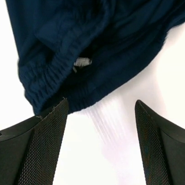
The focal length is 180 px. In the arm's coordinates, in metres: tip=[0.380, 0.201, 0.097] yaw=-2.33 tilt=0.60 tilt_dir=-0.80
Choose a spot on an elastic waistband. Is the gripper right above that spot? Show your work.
Elastic waistband: at (53, 79)
Going straight down, the gripper lands at: (99, 82)
Offset right in the picture ≈ -0.047 m
Offset up in the picture ≈ 0.010 m
Picture right, in the arm's axes = (cos(yaw), sin(yaw)) = (cos(-2.33), sin(-2.33)) = (-0.688, -0.725)
Picture up, in the arm's axes = (-sin(yaw), cos(yaw)) = (0.725, -0.688)
Move = offset right × picture right + offset up × picture up = -0.047 × (-0.688, -0.725) + 0.010 × (0.725, -0.688) = (0.040, 0.027) m
Goal = tip + move = (0.380, 0.201) + (0.040, 0.027) = (0.420, 0.228) m
Length of the move = √(0.040² + 0.027²) = 0.048 m
Lined up (within 0.02 m)? 0.048 ≥ 0.02, so no
